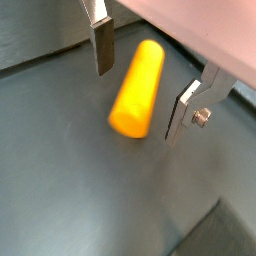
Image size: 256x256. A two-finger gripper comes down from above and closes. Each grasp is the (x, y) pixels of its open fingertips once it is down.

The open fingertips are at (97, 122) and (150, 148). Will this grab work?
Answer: No

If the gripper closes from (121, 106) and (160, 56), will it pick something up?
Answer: No

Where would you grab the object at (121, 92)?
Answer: [[116, 81], [165, 100]]

